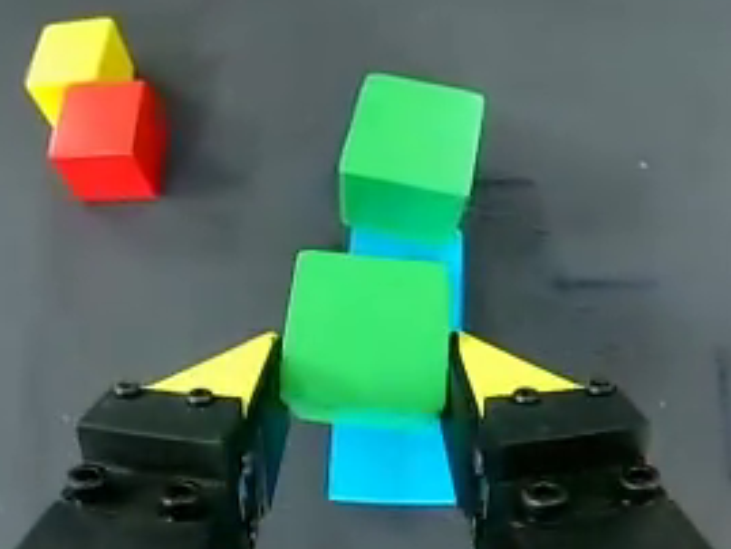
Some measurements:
### closest to cam between the spot at pixel (172,72) and the green cube at (370,330)?
The green cube at (370,330)

### How far is the spot at pixel (629,188) from me, looking through this camera (centimeters)?
19.0 cm

### Determine whether the spot at pixel (395,547) or the spot at pixel (183,471) is closer to the camera.
The spot at pixel (183,471)

### Guess how far the spot at pixel (221,31) is from the lens. Use centimeters.
21.5 cm

### At what distance from the camera does the spot at pixel (218,126) appear (centimeters)?
19.9 cm

### What's the as-the-crow-flies distance from the green cube at (370,330) to the spot at pixel (221,31) (centimeters)?
16.8 cm

### please estimate depth for the spot at pixel (650,300)
Use centimeters.
17.6 cm

